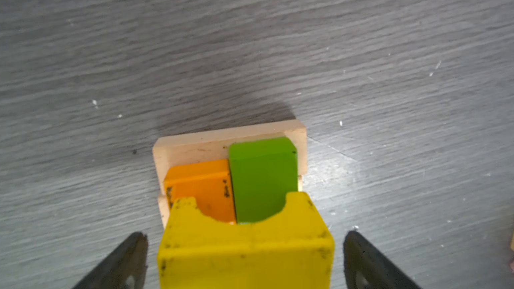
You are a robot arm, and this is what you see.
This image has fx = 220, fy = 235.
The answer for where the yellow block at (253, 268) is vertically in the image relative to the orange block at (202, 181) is down.
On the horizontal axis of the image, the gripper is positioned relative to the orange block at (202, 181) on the right.
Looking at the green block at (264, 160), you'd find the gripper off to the left in this shot.
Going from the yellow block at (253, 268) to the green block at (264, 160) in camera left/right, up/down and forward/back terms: 0.6 centimetres to the right, 2.9 centimetres up and 2.3 centimetres forward.
